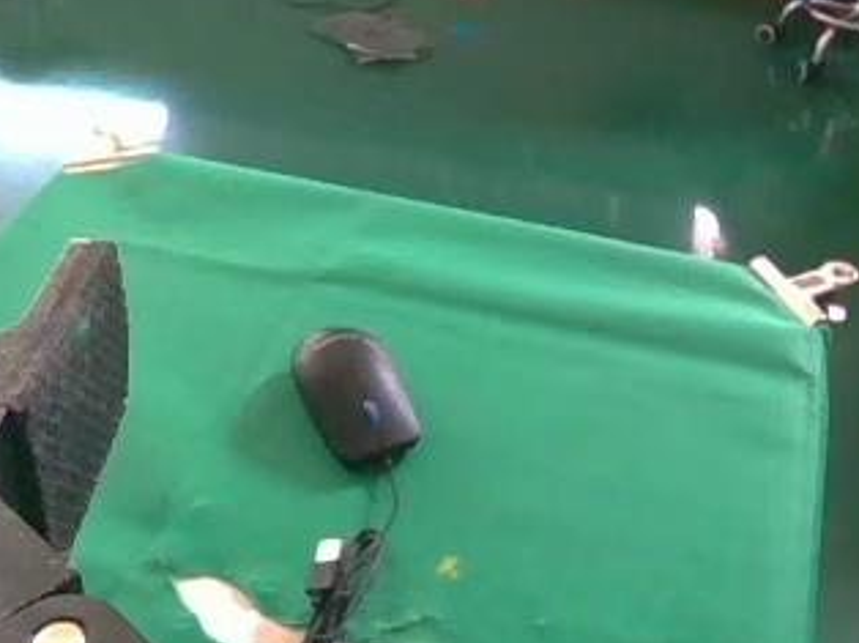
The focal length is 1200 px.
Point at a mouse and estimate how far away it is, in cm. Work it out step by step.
Pixel: (359, 392)
Edges: (324, 330), (389, 465)
Apparent span = √((389 - 324)² + (465 - 330)²) = 150 px
True span ≈ 9.4 cm
Distance = focal length · true span / apparent span = 1200 · 9.4 / 150 = 75.2 cm
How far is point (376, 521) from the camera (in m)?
0.656
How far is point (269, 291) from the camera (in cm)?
82.7
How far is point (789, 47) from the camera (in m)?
3.010
